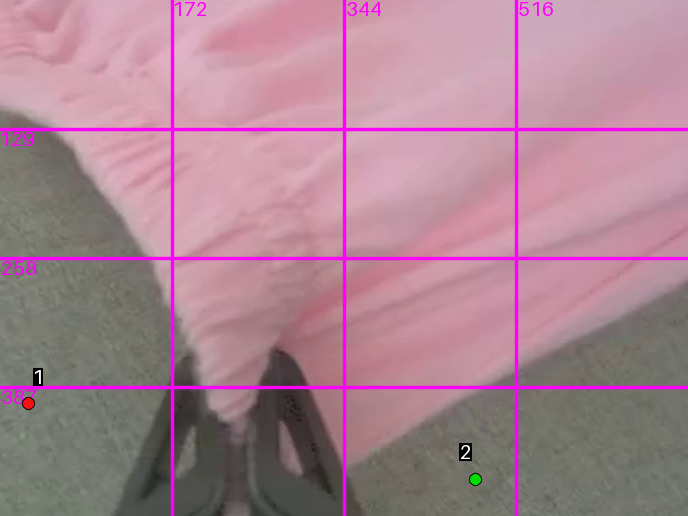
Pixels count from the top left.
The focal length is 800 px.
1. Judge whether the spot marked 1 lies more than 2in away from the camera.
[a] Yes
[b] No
a
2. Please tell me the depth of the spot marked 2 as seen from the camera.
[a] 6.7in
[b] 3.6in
a
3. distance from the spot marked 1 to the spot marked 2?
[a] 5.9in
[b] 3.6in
b
